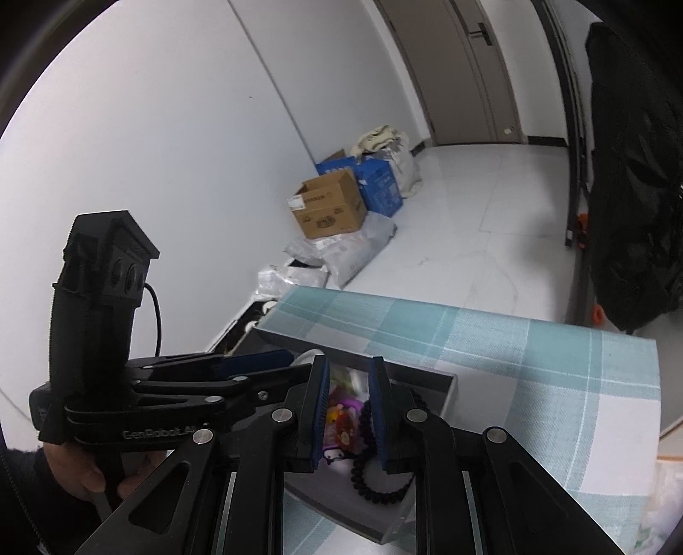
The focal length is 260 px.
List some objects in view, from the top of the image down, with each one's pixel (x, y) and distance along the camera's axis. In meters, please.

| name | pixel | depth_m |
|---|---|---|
| blue cardboard box | [375, 179] | 1.144 |
| brown cardboard box | [329, 204] | 0.999 |
| clear plastic bag | [344, 255] | 1.000 |
| clear plastic bag | [274, 281] | 1.030 |
| colorful small toy | [341, 432] | 0.157 |
| black beaded bracelet | [370, 451] | 0.161 |
| gray tray | [329, 491] | 0.150 |

